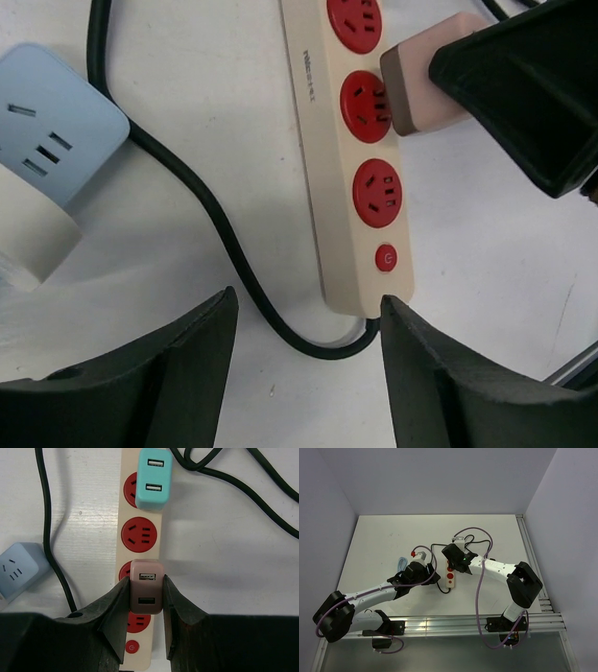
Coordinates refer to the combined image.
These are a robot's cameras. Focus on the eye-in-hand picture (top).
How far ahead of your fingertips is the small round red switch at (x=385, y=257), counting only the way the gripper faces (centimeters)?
5.9

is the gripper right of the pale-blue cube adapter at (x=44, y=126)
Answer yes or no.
yes

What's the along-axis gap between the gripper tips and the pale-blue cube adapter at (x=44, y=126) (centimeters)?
4.2

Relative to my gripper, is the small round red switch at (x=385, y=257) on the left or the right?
right

